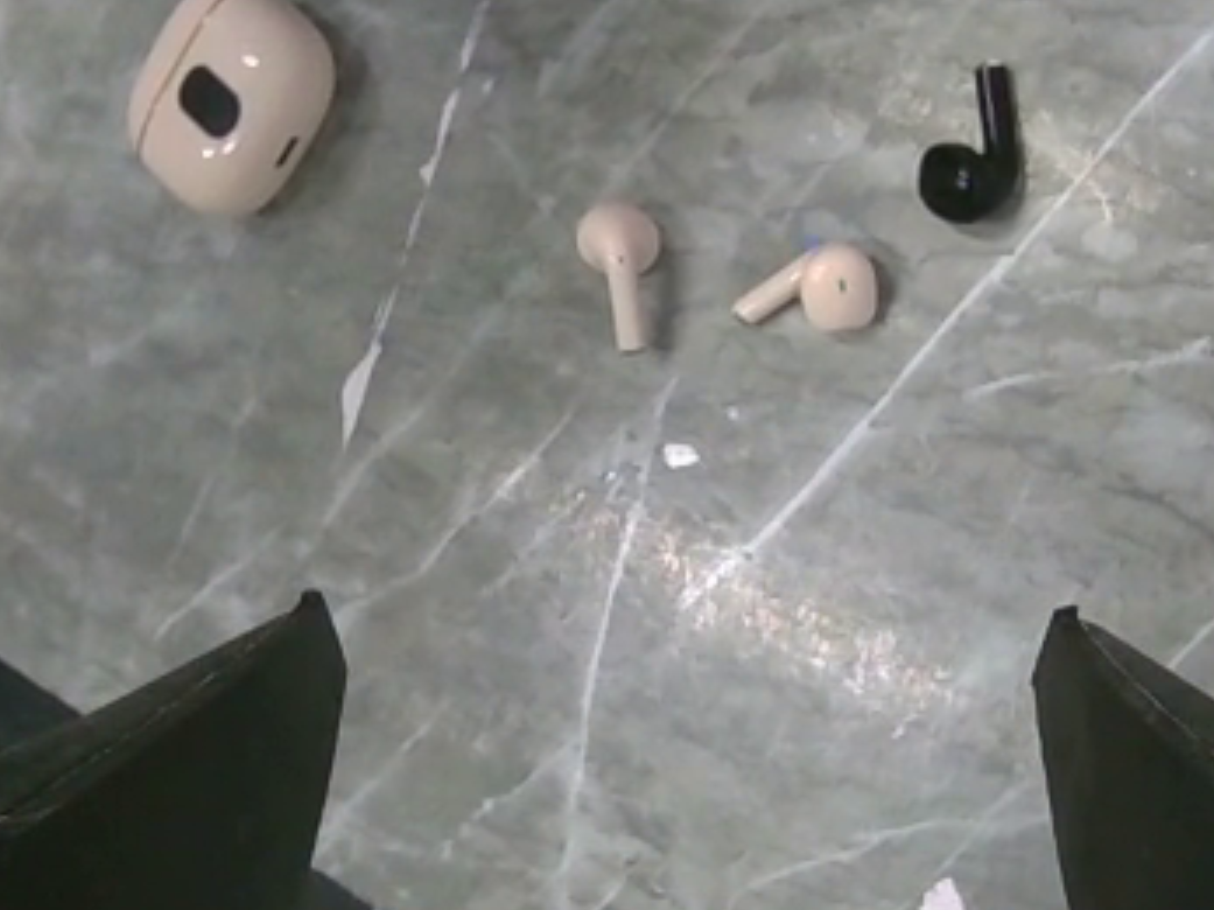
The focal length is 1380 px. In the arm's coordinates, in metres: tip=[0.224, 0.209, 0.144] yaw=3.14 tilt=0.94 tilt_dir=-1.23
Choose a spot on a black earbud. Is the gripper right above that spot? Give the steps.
Black earbud: at (967, 187)
Where the gripper would land: (1001, 567)
Offset right in the image ≈ -0.004 m
Offset up in the image ≈ 0.073 m
Image right, in the arm's axes = (cos(yaw), sin(yaw)) = (cos(3.14), sin(3.14)) = (-1.000, 0.002)
Image up, in the arm's axes = (-sin(yaw), cos(yaw)) = (-0.002, -1.000)
Move = offset right × image right + offset up × image up = -0.004 × (-1.000, 0.002) + 0.073 × (-0.002, -1.000) = (0.004, -0.073) m
Goal = tip + move = (0.224, 0.209) + (0.004, -0.073) = (0.228, 0.136) m
Length of the move = √(0.004² + (-0.073)²) = 0.073 m
Lined up (within 0.02 m)? 0.073 ≥ 0.02, so no
